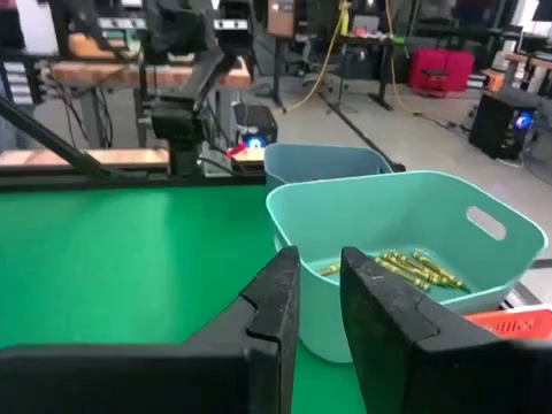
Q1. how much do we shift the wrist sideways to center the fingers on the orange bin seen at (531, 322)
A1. right: 23.4 cm

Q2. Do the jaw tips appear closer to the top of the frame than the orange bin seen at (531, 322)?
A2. yes

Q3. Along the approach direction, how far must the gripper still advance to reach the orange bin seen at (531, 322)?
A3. 21.6 cm

